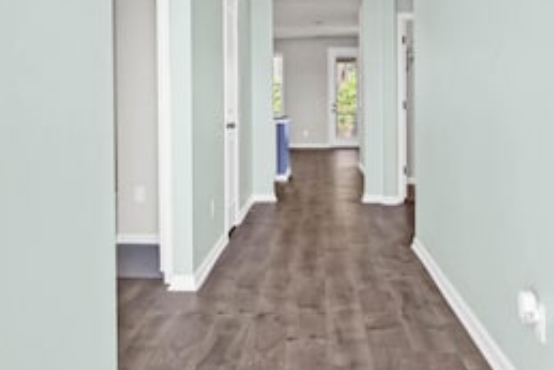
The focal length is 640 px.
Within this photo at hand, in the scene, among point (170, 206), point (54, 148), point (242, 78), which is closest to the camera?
point (54, 148)

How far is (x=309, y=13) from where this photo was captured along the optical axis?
31.6 ft

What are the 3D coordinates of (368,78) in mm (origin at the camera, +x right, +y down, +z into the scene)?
(959, -1146, 6729)

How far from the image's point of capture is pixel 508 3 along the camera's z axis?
90.6 inches

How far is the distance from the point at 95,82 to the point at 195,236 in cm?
185

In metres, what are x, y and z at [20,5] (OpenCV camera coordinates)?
(-0.61, -0.43, 1.46)

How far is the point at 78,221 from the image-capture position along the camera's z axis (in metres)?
1.90

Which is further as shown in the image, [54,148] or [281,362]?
[281,362]

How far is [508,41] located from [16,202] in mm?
1758

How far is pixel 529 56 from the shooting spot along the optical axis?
2.09 metres

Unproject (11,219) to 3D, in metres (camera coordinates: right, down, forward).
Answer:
(-0.61, 0.07, 1.47)

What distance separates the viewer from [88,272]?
6.62ft

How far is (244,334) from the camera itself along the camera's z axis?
3.04 metres

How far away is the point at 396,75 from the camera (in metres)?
6.60

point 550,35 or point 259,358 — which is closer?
point 550,35

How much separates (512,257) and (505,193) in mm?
229

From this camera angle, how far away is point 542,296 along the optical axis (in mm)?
2082

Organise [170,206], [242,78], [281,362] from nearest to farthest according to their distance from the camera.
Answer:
[281,362]
[170,206]
[242,78]

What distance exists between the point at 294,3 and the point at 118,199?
495 cm

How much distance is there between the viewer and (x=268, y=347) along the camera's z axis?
2.88 metres

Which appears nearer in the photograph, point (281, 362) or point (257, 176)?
point (281, 362)

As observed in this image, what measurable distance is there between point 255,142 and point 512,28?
4846 mm

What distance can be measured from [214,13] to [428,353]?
264cm
